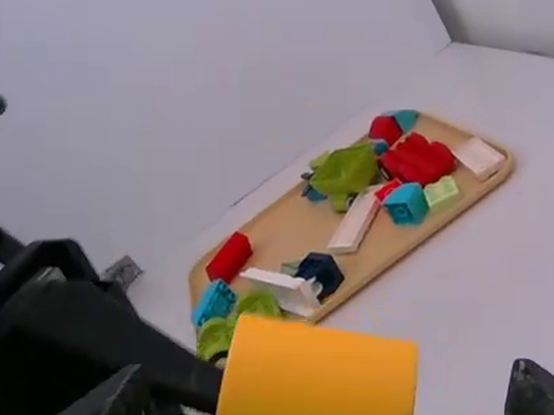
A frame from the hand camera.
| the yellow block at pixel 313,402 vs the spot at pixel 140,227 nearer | the yellow block at pixel 313,402 |
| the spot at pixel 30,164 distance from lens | 77.0 centimeters |
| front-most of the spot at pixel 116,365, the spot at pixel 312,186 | the spot at pixel 116,365 |
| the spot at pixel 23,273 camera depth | 15.4 centimeters |
